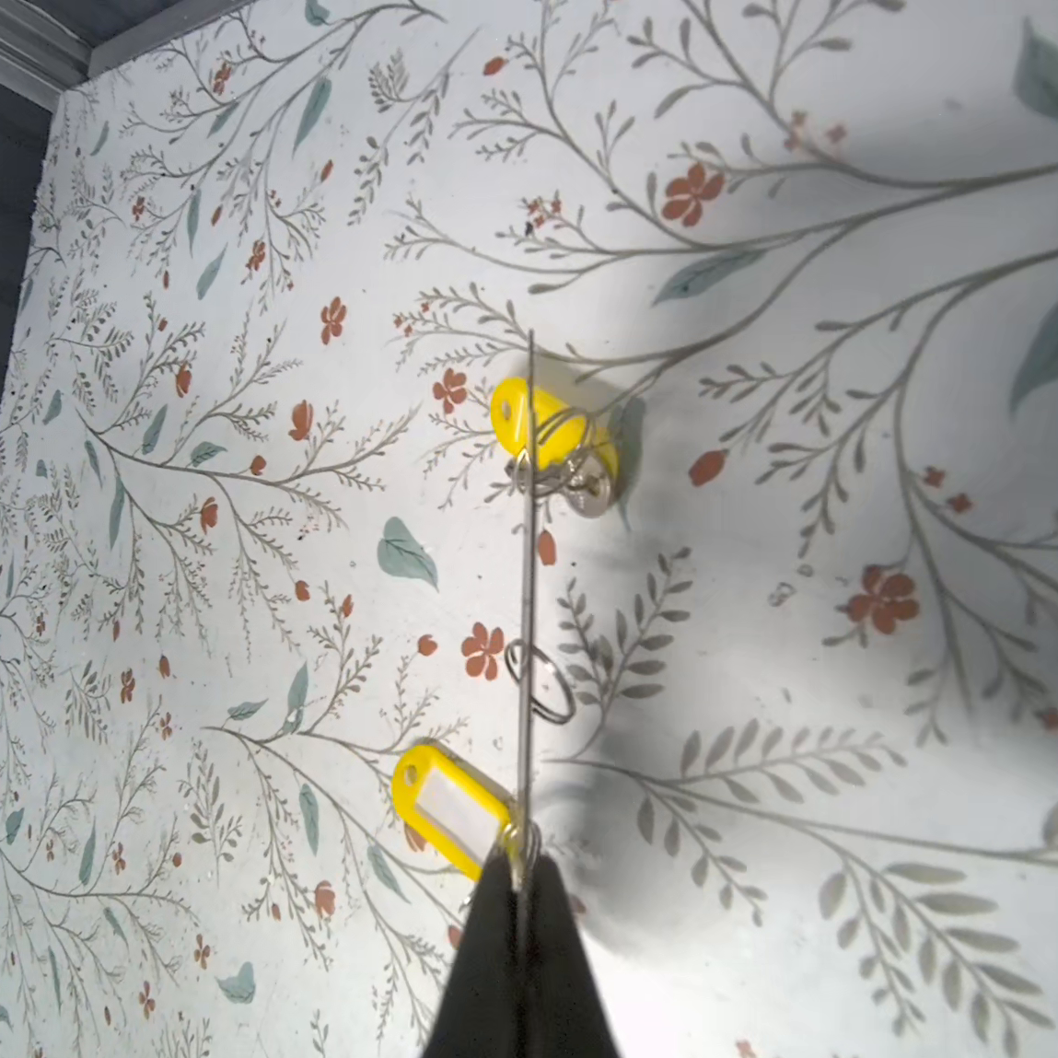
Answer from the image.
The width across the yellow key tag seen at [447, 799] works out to 4 cm.
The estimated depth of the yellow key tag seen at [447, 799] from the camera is 19 cm.
